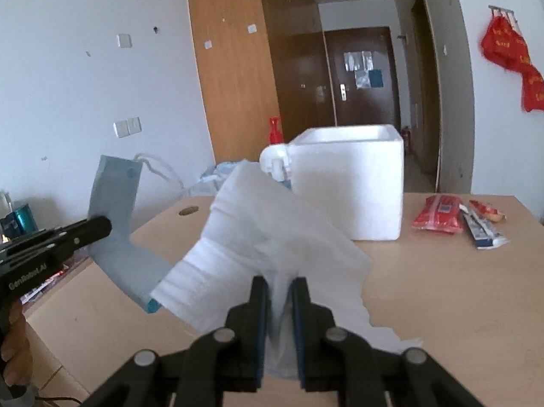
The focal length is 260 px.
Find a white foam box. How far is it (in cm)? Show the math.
Pixel: (347, 172)
Edges: (291, 182), (403, 182)
Size in the image = 403 - 291 = 112 px
True size ≈ 16.7 cm
Depth = focal length · true size / size in the image = 260 · 16.7 / 112 = 38.8 cm
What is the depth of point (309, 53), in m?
2.404
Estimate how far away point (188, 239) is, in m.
0.509
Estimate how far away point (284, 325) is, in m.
0.099
